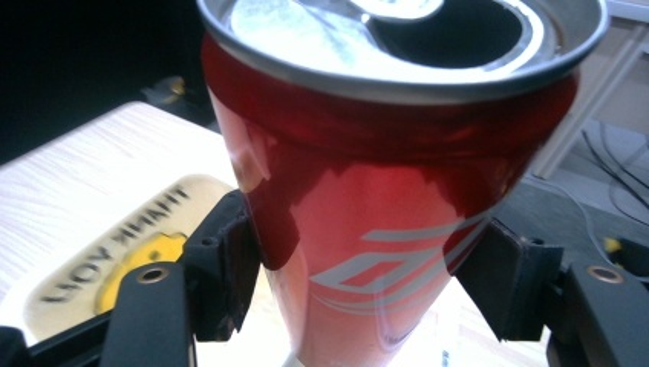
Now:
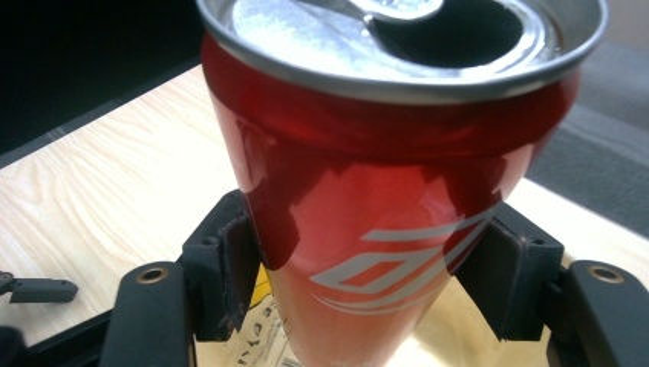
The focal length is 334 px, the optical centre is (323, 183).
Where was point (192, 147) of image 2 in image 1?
[80, 199]
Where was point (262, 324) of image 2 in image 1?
hidden
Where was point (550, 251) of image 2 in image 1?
on the gripper
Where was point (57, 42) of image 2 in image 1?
out of view
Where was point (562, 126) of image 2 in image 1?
hidden
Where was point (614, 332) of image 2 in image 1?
on the gripper
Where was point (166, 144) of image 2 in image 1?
[53, 199]
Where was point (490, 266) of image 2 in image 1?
on the gripper
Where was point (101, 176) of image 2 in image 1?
out of view
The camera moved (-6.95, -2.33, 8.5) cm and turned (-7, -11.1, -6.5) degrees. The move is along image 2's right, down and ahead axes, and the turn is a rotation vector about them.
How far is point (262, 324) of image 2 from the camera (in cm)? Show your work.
In image 1: hidden, so can't triangulate
Depth ≈ 25.0 cm
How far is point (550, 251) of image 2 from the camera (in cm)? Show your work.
In image 1: it moves with the camera, so can't triangulate
Depth ≈ 6.7 cm
